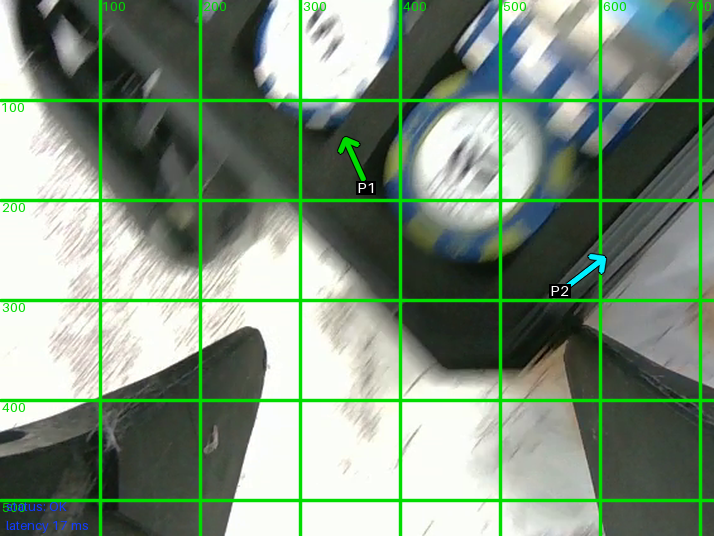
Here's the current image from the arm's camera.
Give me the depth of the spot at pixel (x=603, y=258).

3.8 inches

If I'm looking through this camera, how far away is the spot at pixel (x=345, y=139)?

5.0 inches

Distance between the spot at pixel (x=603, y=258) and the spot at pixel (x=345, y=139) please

2.5 inches

